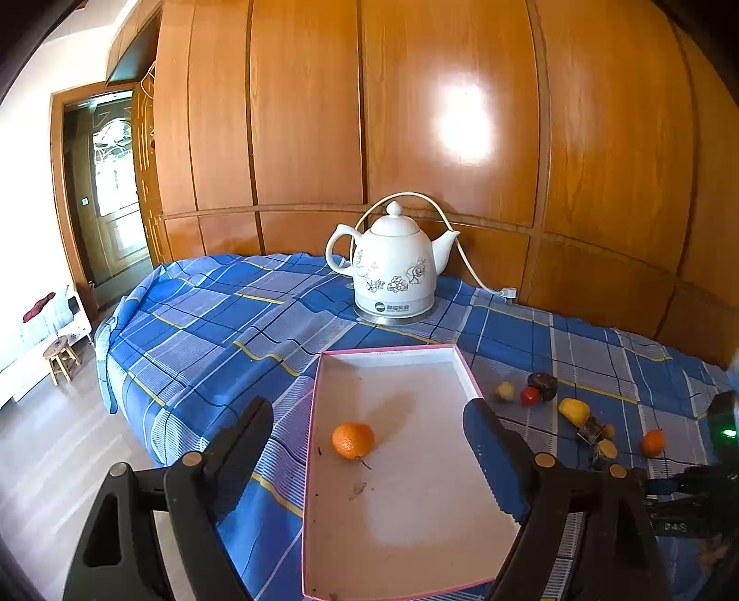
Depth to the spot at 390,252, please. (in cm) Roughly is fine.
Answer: About 44 centimeters.
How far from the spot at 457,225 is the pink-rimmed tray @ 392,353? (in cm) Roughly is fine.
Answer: About 34 centimeters.
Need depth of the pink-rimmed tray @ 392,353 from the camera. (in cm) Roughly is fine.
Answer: About 38 centimeters.
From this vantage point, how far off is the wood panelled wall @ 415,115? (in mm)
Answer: About 470 millimeters.
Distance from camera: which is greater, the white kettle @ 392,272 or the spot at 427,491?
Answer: The white kettle @ 392,272.
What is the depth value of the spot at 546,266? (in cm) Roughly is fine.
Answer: About 50 centimeters.
